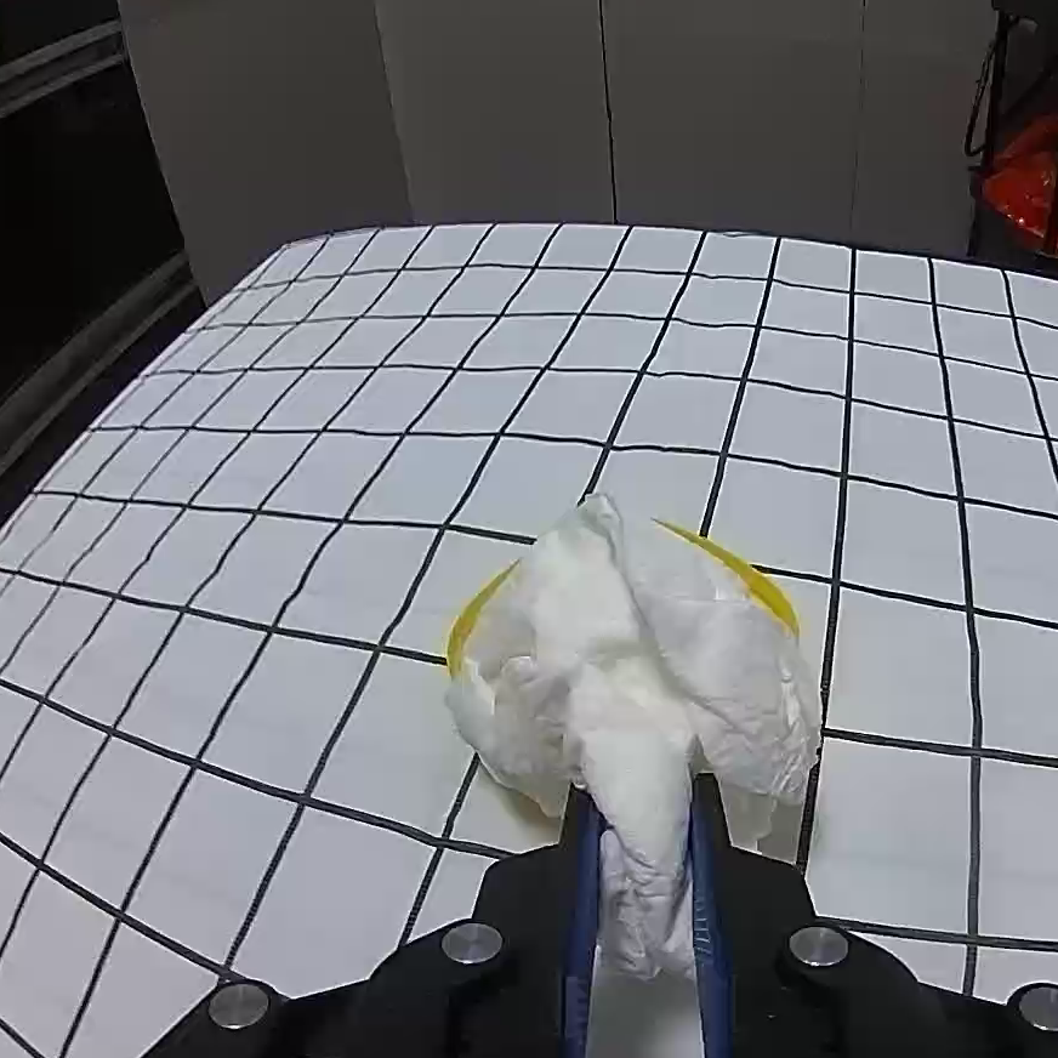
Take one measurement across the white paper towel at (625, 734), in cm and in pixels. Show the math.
Real size: about 6.7 cm
Endpoints: (469, 635), (766, 825)
Apparent size = sqrt((766 - 469)^2 + (825 - 635)^2) = 353 px
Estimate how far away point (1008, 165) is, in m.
0.640
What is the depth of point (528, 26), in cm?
78.8
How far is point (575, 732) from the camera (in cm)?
11.9
